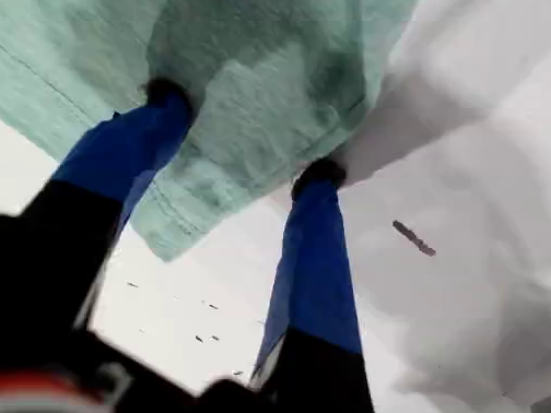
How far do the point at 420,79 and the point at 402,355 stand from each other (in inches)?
4.73

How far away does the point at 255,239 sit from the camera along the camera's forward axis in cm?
17.7

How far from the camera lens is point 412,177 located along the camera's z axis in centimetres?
14.2

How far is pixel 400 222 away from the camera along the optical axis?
155 millimetres

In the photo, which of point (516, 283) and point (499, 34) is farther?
point (516, 283)

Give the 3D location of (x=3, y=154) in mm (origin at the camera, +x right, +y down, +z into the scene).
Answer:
(-90, -17, 183)

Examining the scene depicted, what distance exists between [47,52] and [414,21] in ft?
0.32

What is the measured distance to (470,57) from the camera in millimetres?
115

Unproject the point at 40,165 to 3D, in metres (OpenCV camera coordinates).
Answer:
(-0.078, -0.014, 0.182)

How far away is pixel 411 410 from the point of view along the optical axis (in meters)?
0.23

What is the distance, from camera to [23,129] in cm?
17.2

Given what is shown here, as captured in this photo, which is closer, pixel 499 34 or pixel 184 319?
pixel 499 34

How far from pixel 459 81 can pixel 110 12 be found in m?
0.08

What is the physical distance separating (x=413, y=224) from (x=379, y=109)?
40 millimetres

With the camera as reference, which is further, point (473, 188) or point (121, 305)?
point (121, 305)

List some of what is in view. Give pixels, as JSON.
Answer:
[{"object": "tshirt", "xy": [264, 16]}]

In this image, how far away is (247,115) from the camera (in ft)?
0.44

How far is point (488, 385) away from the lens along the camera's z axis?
0.20 meters
